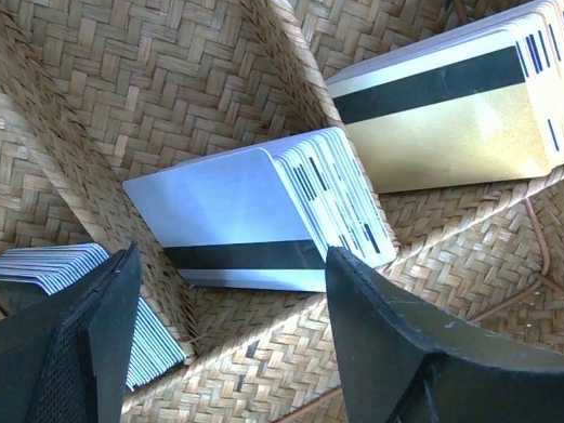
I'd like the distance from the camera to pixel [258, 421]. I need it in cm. 27.1 cm
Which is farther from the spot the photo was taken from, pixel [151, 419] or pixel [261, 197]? pixel [151, 419]
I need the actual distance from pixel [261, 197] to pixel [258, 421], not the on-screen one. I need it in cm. 16.7 cm
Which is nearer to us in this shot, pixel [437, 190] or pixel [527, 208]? pixel [437, 190]
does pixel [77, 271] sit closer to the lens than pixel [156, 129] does yes
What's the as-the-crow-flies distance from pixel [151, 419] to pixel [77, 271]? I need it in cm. 14.2 cm
